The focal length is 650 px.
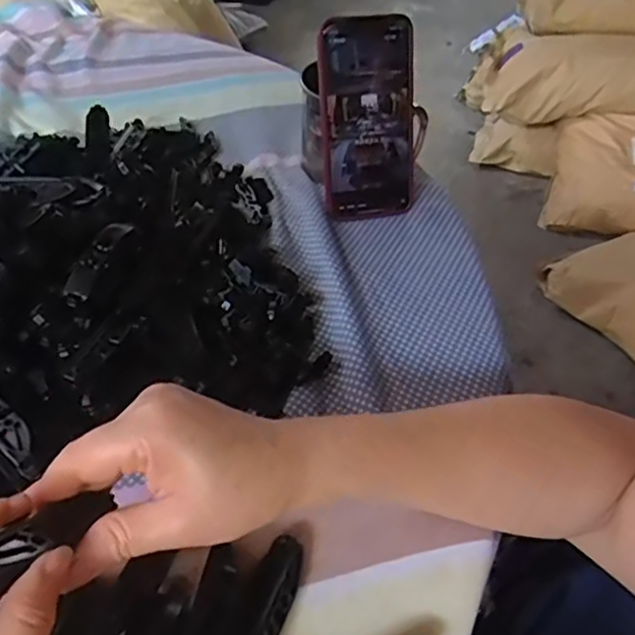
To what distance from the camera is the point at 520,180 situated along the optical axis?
2.13 meters

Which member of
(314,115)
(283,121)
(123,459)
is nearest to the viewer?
(123,459)

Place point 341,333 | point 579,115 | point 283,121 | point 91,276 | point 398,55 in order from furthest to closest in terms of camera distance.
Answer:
point 579,115 → point 283,121 → point 398,55 → point 341,333 → point 91,276

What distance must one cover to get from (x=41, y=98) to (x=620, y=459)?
0.67 meters

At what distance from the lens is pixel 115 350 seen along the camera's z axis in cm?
40.3

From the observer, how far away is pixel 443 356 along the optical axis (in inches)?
17.93

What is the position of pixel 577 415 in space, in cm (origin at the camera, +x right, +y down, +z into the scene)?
(14.4, 5.4, 36.1)

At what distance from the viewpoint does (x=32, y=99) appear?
2.311ft

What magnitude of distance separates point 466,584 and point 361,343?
17.0 centimetres

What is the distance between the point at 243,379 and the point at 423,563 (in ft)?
0.49

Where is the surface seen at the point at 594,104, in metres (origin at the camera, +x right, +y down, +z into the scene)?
(0.796, -0.613, 1.860)

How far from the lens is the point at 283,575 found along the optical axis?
32.8cm

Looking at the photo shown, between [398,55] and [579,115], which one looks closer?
[398,55]

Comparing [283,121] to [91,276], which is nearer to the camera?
[91,276]

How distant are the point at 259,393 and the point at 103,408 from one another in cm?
9.4

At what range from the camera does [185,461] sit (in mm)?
264

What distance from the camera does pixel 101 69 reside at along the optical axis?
76.8cm

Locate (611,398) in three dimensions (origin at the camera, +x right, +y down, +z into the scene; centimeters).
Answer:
(65.8, 18.1, 145.5)

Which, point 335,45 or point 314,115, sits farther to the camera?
point 314,115

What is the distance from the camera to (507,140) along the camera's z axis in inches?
82.54

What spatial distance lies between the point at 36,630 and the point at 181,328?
22.0 centimetres

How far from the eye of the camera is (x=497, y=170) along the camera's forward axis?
219.6 centimetres

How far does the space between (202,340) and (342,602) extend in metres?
0.18
